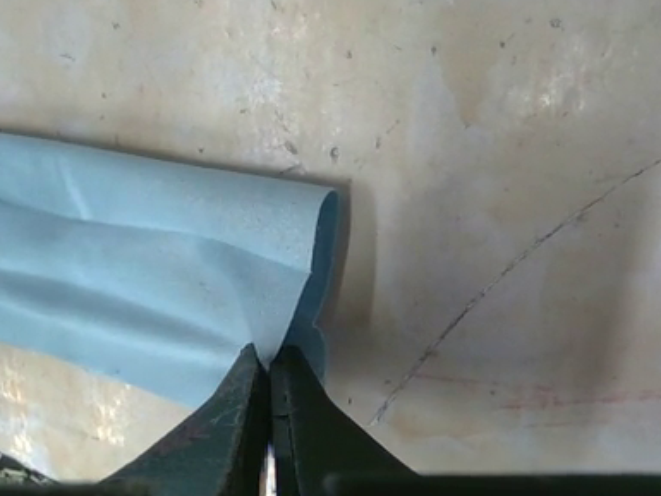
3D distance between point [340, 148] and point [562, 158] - 4 cm.
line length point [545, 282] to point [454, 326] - 2 cm.
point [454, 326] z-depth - 13 cm.
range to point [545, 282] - 12 cm.
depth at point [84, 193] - 16 cm.
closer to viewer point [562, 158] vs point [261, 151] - Point [562, 158].
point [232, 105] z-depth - 14 cm.
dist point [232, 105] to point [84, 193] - 5 cm.
